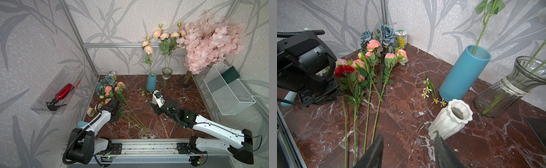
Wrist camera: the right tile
Q: Distance from the end of the fingers to the small white vase @ (451, 118), please.
A: About 5.6 in.
